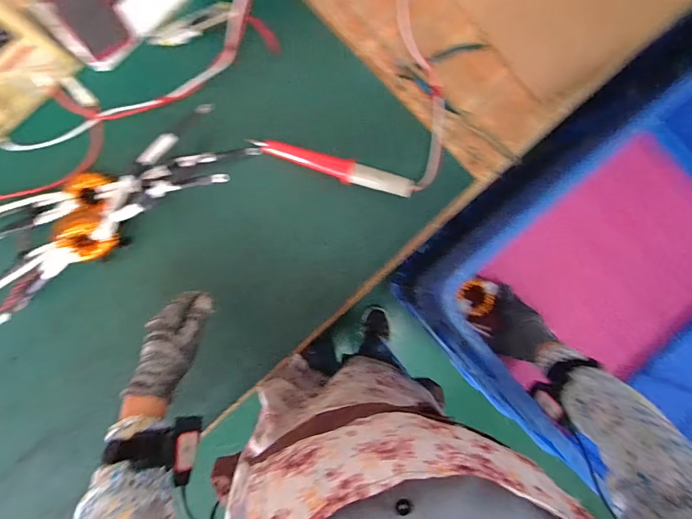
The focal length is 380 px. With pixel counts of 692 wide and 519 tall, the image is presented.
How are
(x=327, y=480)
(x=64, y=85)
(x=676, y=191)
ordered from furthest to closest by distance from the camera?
(x=676, y=191)
(x=64, y=85)
(x=327, y=480)

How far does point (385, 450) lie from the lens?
26.8 centimetres

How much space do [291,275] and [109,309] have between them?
0.307 m

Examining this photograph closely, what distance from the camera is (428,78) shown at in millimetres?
639

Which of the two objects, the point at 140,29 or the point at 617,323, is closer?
the point at 140,29

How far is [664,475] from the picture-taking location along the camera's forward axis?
1.177 feet

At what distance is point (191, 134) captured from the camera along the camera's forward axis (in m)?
0.634

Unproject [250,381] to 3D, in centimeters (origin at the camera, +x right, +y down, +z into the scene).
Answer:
(-15.9, 20.3, 63.6)

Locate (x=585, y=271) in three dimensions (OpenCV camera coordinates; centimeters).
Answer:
(51.2, 2.4, 82.3)

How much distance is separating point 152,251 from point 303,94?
369mm

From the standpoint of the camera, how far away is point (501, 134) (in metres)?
0.644

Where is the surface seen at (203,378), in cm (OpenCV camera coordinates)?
(-23.0, 19.0, 61.3)

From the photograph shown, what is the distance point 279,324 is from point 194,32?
0.518m

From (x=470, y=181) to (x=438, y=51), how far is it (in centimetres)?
24.6

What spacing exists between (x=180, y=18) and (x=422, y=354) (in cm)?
110.4

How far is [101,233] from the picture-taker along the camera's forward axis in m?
0.562

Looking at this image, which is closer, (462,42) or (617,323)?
(462,42)

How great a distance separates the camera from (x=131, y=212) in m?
0.568

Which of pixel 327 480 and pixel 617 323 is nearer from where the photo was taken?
pixel 327 480

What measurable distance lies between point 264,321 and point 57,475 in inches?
16.60

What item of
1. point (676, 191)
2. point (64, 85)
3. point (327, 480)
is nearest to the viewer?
point (327, 480)

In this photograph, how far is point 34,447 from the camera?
62.4cm

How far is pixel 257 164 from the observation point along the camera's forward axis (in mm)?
631
